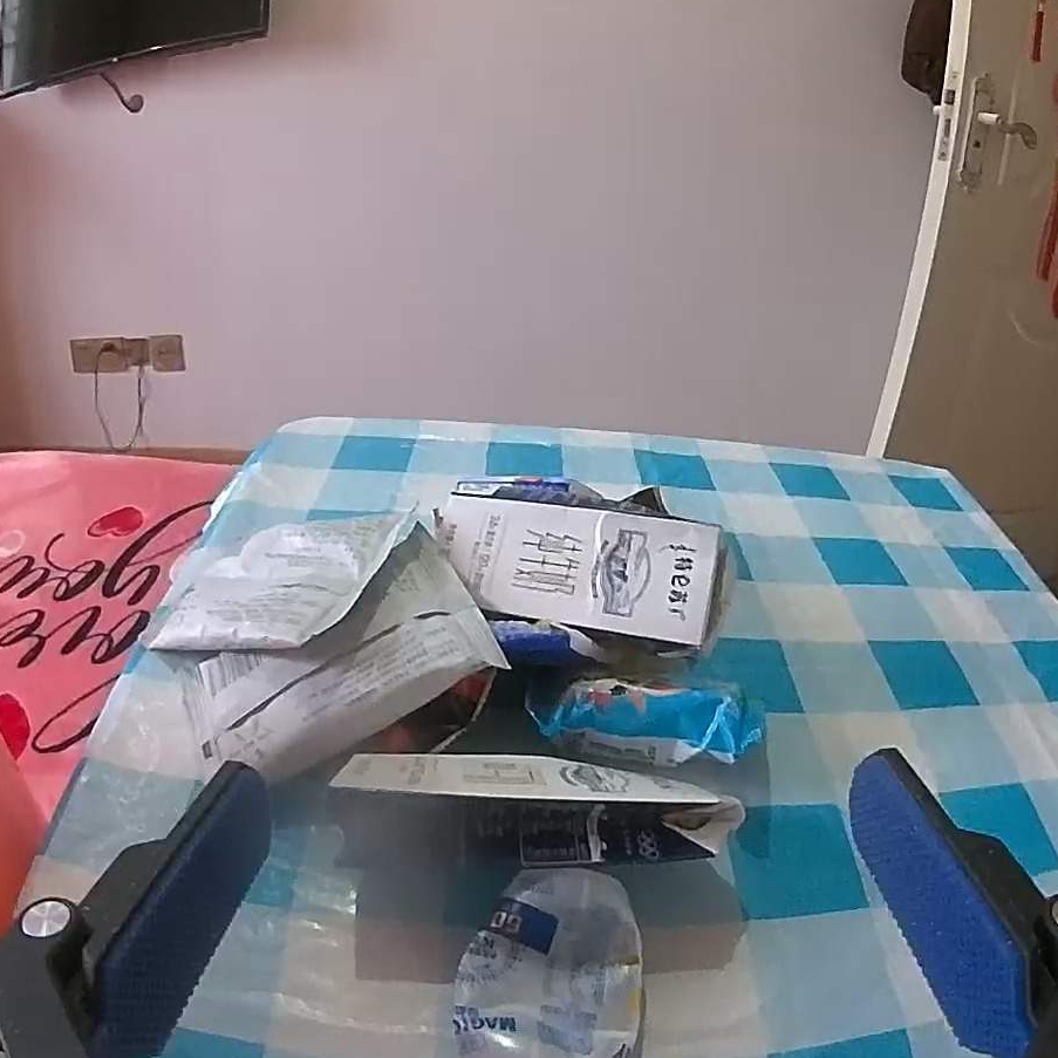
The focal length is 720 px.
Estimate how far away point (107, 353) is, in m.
1.469
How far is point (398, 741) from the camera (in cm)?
28.1
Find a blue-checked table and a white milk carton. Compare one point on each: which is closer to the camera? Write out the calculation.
Blue-checked table: pixel (908, 642), depth ≈ 38.7 cm
White milk carton: pixel (588, 584), depth ≈ 30.9 cm
Comparison: 30.9 < 38.7
Answer: white milk carton
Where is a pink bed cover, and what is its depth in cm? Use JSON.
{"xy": [42, 560], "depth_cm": 53.6}
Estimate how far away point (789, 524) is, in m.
0.485
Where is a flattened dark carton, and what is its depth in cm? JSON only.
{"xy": [536, 804], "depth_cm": 22.4}
